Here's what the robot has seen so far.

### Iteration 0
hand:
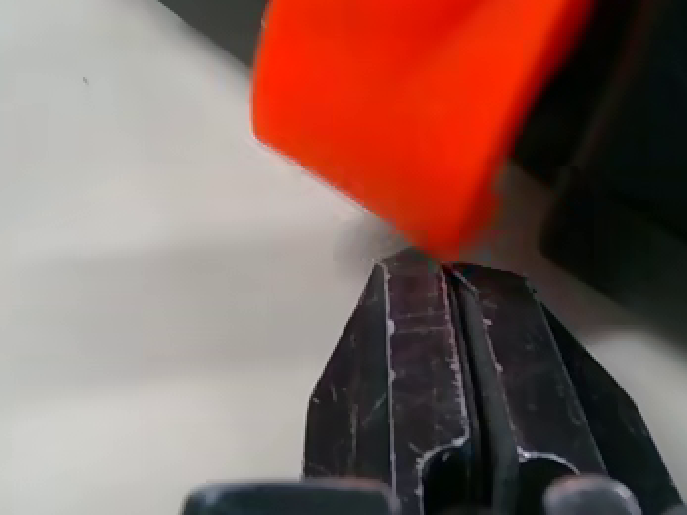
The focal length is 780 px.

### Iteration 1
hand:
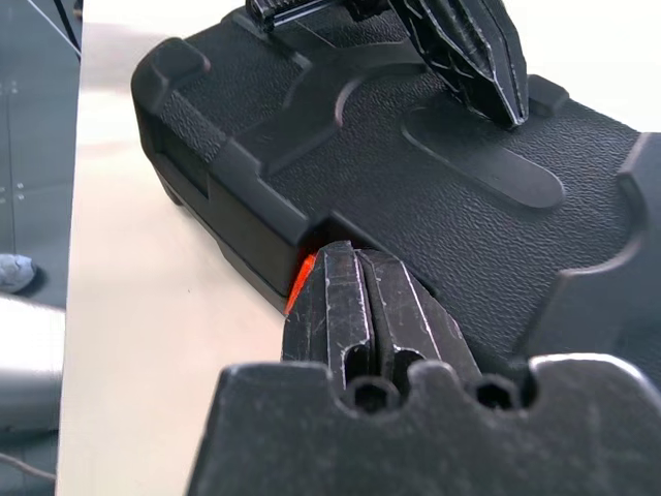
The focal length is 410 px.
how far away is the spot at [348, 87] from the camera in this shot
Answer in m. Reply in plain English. Approximately 0.144 meters.
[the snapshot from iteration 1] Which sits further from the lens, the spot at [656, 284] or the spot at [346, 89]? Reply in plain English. The spot at [346, 89], by depth.
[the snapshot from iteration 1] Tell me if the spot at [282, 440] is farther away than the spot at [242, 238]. nope
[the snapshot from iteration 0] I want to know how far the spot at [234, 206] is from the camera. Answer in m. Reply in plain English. The depth is 0.121 meters.
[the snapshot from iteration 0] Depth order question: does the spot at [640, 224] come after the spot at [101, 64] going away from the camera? nope
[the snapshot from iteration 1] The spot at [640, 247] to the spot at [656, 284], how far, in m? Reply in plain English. Best guess: 0.012 meters.
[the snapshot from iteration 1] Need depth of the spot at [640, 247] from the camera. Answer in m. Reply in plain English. Its depth is about 0.118 meters.
